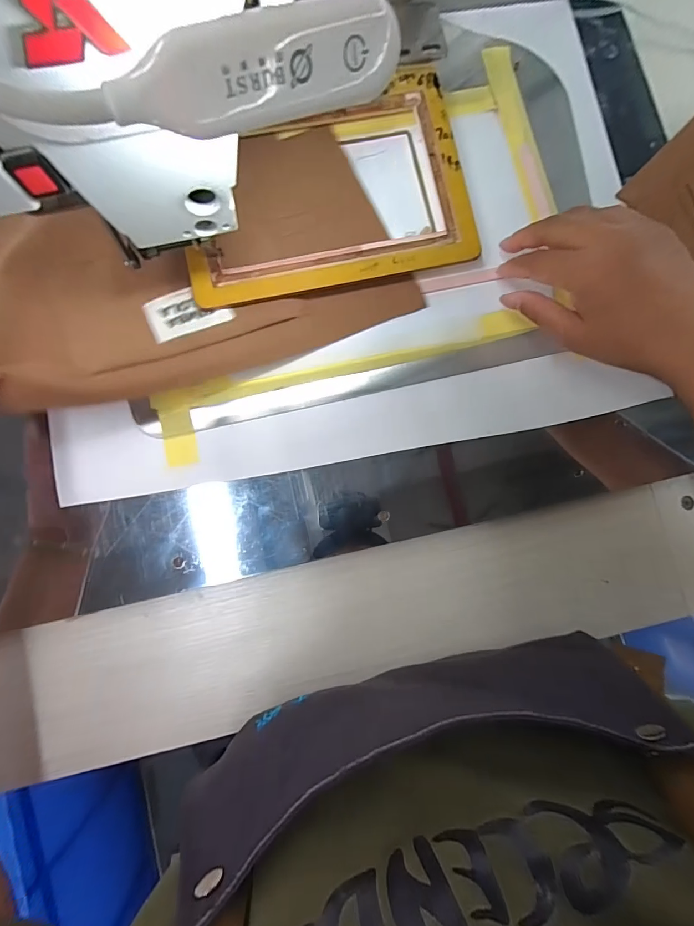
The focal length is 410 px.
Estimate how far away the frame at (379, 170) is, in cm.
33.1
